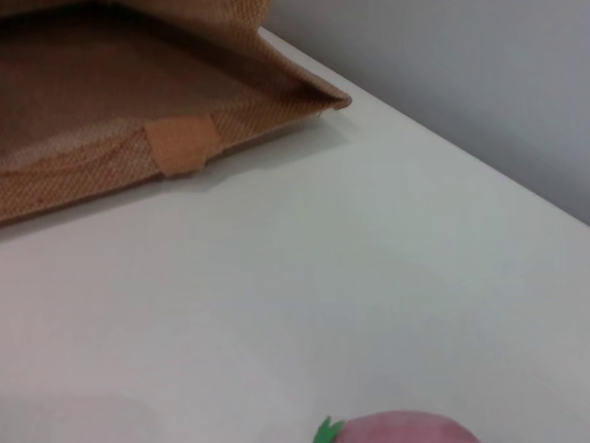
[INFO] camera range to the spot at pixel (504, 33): 36.5 cm
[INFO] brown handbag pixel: (108, 97)
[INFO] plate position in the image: not in view
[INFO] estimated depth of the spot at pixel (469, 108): 40.3 cm
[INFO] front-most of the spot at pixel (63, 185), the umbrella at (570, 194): not found
